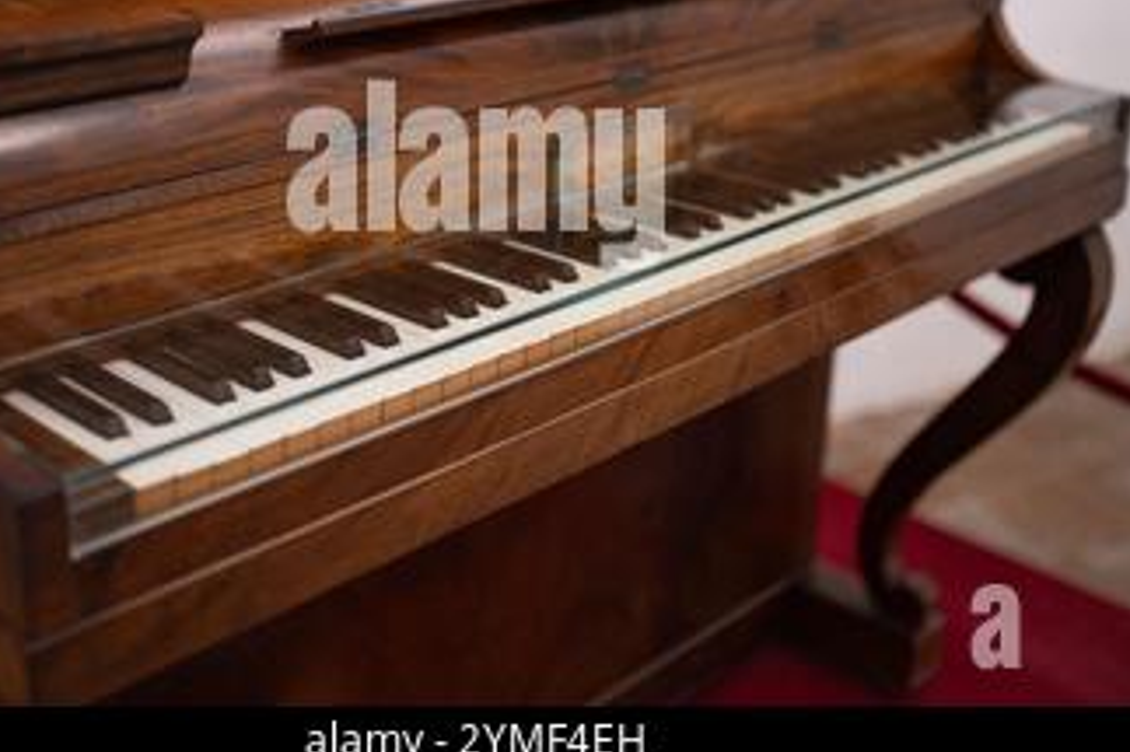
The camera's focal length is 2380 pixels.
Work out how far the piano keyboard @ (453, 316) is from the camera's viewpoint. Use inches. 67.7 inches
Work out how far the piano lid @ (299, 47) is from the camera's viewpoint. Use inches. 69.1 inches
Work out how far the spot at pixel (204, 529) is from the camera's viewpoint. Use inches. 59.9 inches
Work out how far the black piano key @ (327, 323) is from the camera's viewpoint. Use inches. 66.8 inches
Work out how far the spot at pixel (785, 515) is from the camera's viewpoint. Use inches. 105.9 inches
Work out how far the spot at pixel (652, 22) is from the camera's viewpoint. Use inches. 79.6 inches
